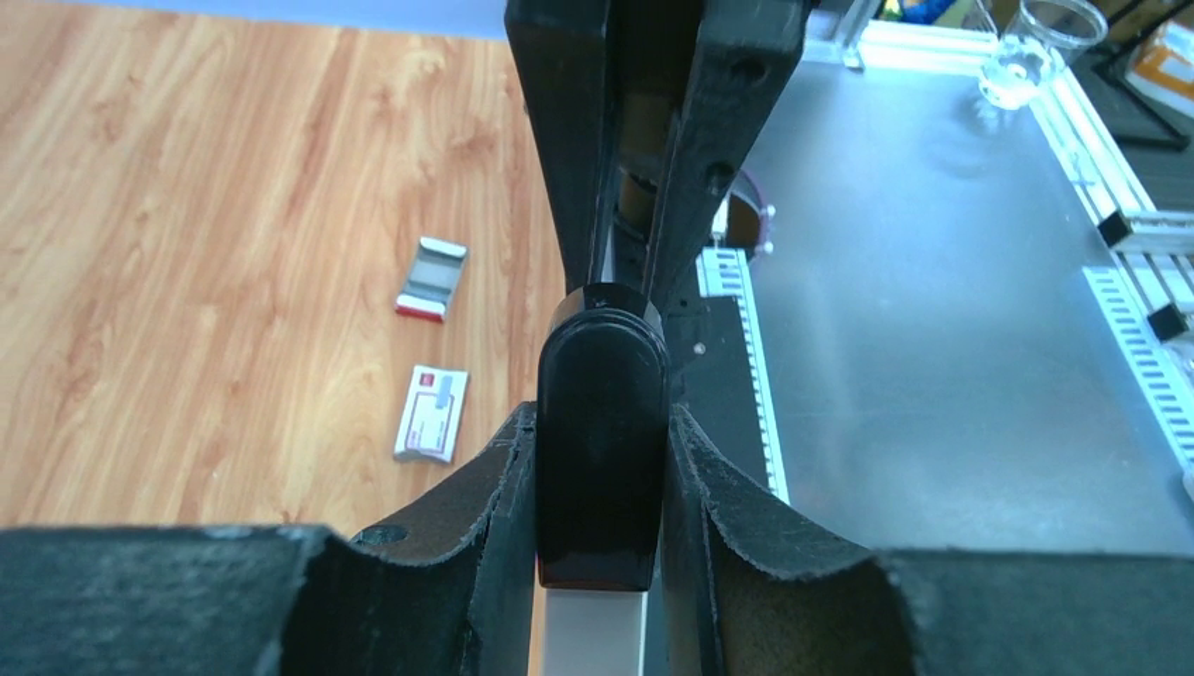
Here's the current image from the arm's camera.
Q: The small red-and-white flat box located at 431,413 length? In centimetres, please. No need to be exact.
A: I'd say 6 centimetres.
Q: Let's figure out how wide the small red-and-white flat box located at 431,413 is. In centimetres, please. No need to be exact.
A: Around 4 centimetres, I'd say.
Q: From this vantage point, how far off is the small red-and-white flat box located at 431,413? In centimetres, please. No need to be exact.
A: The small red-and-white flat box located at 431,413 sits about 42 centimetres away.
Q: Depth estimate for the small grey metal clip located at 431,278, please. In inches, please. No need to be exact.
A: About 19 inches from the camera.
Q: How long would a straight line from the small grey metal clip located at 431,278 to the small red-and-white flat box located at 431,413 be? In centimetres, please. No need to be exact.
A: Roughly 12 centimetres.
